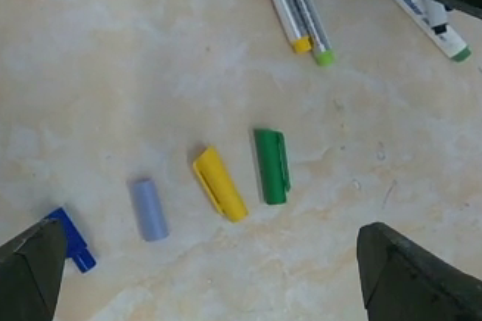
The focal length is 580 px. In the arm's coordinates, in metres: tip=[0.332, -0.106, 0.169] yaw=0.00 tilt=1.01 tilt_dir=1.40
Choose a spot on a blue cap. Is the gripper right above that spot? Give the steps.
Blue cap: at (151, 218)
Spot straight below the gripper: (137, 236)
Error right in the image ≈ 0.006 m
Error up in the image ≈ 0.009 m
Image right, in the arm's axes = (cos(yaw), sin(yaw)) = (cos(0.00), sin(0.00)) = (1.000, 0.000)
Image up, in the arm's axes = (-sin(yaw), cos(yaw)) = (0.000, 1.000)
Move = error right × image right + error up × image up = 0.006 × (1.000, 0.000) + 0.009 × (0.000, 1.000) = (0.006, 0.009) m
Goal = tip + move = (0.332, -0.106) + (0.006, 0.009) = (0.338, -0.097) m
Length of the move = √(0.006² + 0.009²) = 0.011 m
Lined up (within 0.02 m)? 0.011 < 0.02, so yes
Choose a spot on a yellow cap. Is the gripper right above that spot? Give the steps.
Yellow cap: at (210, 170)
Spot straight below the gripper: (137, 236)
Error right in the image ≈ 0.036 m
Error up in the image ≈ 0.034 m
Image right, in the arm's axes = (cos(yaw), sin(yaw)) = (cos(0.00), sin(0.00)) = (1.000, 0.000)
Image up, in the arm's axes = (-sin(yaw), cos(yaw)) = (0.000, 1.000)
Move = error right × image right + error up × image up = 0.036 × (1.000, 0.000) + 0.034 × (0.000, 1.000) = (0.036, 0.034) m
Goal = tip + move = (0.332, -0.106) + (0.036, 0.034) = (0.368, -0.072) m
Length of the move = √(0.036² + 0.034²) = 0.050 m
Lined up (within 0.02 m)? 0.050 ≥ 0.02, so no
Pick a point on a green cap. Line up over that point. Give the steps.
Green cap: at (269, 142)
Spot straight below the gripper: (137, 236)
Error right in the image ≈ 0.069 m
Error up in the image ≈ 0.050 m
Image right, in the arm's axes = (cos(yaw), sin(yaw)) = (cos(0.00), sin(0.00)) = (1.000, 0.000)
Image up, in the arm's axes = (-sin(yaw), cos(yaw)) = (0.000, 1.000)
Move = error right × image right + error up × image up = 0.069 × (1.000, 0.000) + 0.050 × (0.000, 1.000) = (0.069, 0.050) m
Goal = tip + move = (0.332, -0.106) + (0.069, 0.050) = (0.401, -0.056) m
Length of the move = √(0.069² + 0.050²) = 0.085 m
Lined up before the move (within 0.02 m)? 0.085 ≥ 0.02, so no
